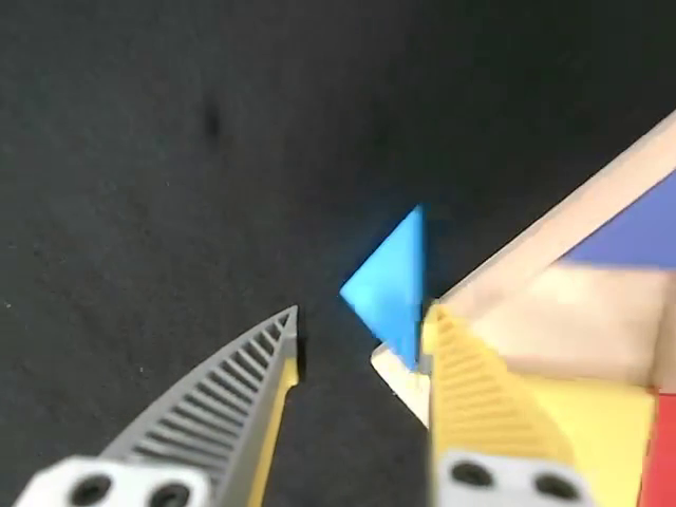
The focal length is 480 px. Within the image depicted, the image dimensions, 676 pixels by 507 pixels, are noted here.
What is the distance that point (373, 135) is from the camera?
0.469ft

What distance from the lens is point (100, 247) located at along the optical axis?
161mm

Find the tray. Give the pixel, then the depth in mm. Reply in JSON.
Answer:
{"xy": [549, 238], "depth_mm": 138}

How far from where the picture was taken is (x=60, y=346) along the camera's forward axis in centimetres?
16.9

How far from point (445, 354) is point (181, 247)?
0.093 m

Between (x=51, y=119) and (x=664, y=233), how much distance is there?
0.612 feet

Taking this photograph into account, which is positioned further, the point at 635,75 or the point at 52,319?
the point at 52,319

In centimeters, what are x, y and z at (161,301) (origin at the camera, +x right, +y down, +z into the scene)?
(-5.6, 1.8, 16.2)

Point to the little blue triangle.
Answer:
[393, 282]

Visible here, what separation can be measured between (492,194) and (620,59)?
1.88 inches

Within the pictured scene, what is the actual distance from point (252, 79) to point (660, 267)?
128mm

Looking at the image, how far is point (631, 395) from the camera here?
141 mm

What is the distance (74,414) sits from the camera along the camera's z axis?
0.568ft

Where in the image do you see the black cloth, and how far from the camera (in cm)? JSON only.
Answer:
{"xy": [160, 160], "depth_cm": 15.2}

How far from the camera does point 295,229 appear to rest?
0.500ft

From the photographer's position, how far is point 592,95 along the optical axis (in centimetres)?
13.3

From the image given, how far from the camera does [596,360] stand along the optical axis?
0.144 meters

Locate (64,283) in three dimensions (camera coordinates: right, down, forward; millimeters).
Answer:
(-89, 12, 165)
